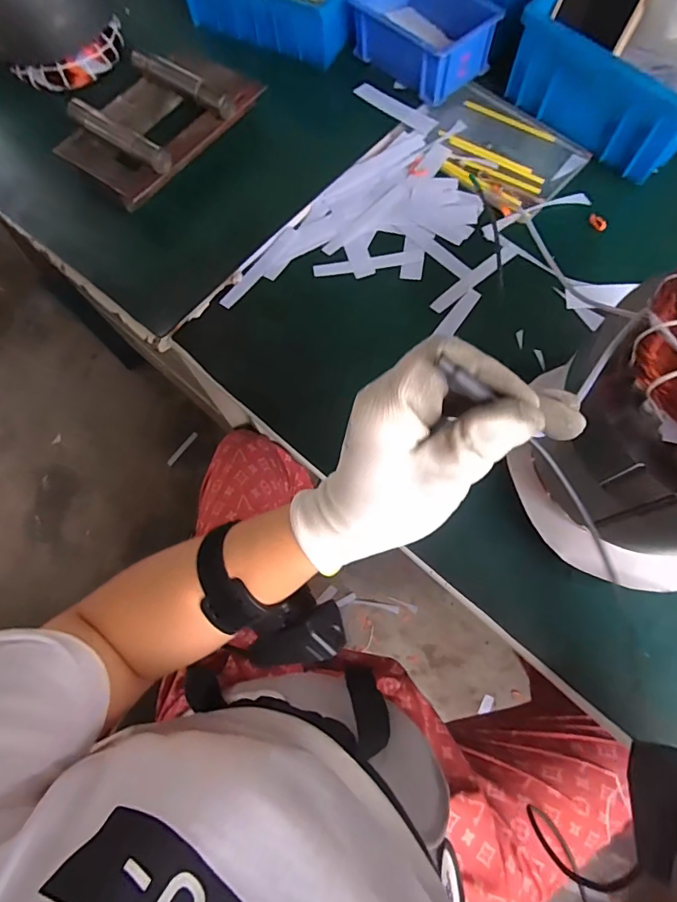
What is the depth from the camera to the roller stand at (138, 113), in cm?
48.1
